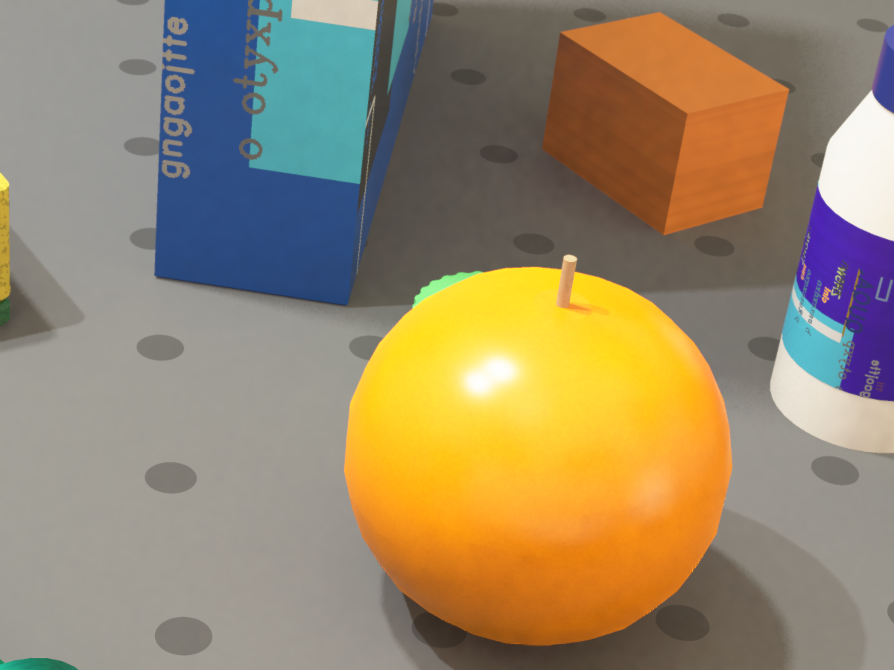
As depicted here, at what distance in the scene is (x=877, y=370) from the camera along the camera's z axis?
0.456 metres

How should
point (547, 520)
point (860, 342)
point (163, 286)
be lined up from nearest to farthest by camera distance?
1. point (547, 520)
2. point (860, 342)
3. point (163, 286)

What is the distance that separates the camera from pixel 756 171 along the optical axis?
1.828ft

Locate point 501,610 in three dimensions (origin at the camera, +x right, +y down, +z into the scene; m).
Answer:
(0.010, 0.051, 0.368)

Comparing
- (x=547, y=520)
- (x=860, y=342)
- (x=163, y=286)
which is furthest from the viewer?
(x=163, y=286)

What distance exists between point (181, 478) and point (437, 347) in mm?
89

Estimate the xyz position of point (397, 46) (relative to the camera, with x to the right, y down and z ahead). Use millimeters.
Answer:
(-13, -77, 529)

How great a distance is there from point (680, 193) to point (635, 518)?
0.199 meters

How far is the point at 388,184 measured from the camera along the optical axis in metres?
0.554

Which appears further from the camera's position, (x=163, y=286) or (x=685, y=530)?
(x=163, y=286)

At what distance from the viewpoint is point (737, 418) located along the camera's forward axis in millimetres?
475

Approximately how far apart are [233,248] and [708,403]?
0.523ft

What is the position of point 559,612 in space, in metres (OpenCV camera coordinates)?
(0.021, 0.052, 0.367)

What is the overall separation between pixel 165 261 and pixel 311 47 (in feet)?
0.235

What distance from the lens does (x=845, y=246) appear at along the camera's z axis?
1.466 ft

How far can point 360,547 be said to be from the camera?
0.418m

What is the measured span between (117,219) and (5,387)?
0.083 metres

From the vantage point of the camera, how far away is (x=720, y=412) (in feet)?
1.247

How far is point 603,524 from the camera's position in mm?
358

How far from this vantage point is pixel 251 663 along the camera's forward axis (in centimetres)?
38.4

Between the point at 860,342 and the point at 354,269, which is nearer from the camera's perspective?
the point at 860,342

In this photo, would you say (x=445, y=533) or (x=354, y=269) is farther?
(x=354, y=269)

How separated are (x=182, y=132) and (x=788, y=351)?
6.09 inches
